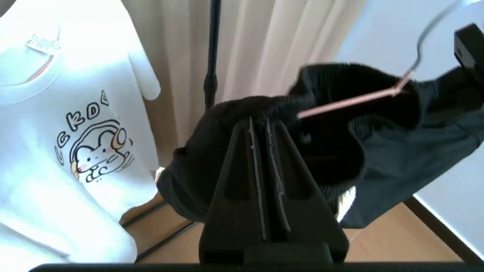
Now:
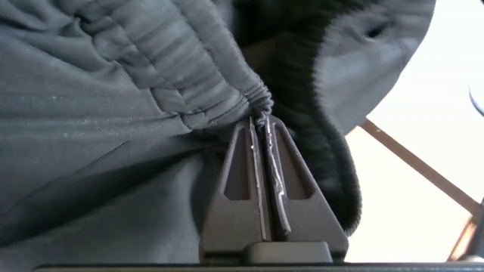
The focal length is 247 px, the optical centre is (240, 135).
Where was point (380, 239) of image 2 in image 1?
out of view
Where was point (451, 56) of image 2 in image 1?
out of view
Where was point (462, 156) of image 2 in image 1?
out of view
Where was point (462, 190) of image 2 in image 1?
out of view
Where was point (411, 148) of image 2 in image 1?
[444, 221]
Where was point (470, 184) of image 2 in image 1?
out of view
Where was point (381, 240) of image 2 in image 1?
out of view
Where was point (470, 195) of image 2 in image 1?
out of view
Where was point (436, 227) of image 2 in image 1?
out of view
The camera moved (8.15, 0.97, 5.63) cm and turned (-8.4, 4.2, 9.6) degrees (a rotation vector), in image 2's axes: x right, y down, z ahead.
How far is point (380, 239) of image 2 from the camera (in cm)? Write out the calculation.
In image 1: out of view, so can't triangulate
Depth: about 116.4 cm
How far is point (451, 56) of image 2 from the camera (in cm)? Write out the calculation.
In image 1: out of view, so can't triangulate
Depth: about 92.3 cm
